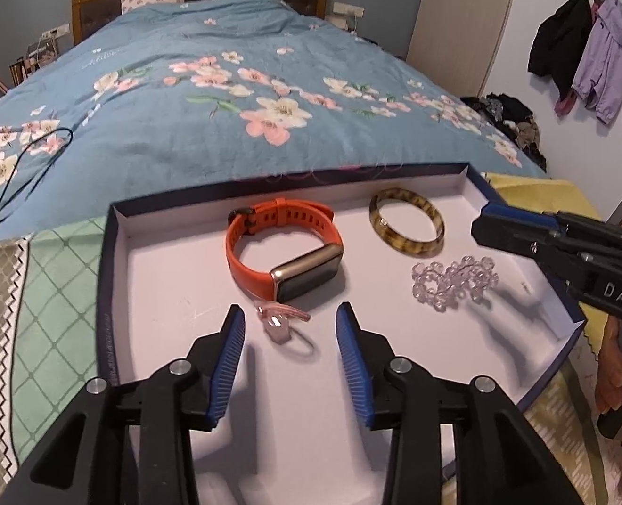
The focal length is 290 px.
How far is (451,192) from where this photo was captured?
0.842 feet

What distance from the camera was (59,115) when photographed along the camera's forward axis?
0.446 metres

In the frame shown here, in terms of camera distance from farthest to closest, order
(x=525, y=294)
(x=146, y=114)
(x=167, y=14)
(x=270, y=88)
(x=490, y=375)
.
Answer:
(x=167, y=14) → (x=270, y=88) → (x=146, y=114) → (x=525, y=294) → (x=490, y=375)

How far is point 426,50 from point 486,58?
660mm

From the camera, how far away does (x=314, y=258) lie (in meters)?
0.148

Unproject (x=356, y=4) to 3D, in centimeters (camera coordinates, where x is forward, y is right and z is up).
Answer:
(162.2, 40.2, 191.0)

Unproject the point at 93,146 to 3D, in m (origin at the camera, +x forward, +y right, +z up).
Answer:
(0.294, -0.295, 0.142)

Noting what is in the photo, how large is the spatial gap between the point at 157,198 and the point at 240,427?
0.135 m

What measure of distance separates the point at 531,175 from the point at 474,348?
65.2cm

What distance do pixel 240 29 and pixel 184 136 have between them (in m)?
1.156

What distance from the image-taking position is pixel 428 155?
0.460m

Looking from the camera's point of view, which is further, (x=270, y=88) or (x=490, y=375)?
(x=270, y=88)

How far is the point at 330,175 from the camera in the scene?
195 millimetres

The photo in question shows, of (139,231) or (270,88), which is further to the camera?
(270,88)

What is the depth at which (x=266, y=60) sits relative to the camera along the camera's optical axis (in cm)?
68.5

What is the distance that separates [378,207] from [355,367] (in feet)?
0.514

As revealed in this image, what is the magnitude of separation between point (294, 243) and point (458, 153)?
48.7cm

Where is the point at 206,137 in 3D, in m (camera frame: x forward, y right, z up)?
(0.341, -0.136, 0.151)

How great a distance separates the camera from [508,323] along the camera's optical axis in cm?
17.5

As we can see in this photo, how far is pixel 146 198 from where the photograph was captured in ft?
0.496

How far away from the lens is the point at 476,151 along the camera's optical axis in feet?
1.778

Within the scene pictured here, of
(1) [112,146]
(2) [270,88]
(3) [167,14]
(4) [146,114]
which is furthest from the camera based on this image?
(3) [167,14]

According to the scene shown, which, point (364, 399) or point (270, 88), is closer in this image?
point (364, 399)
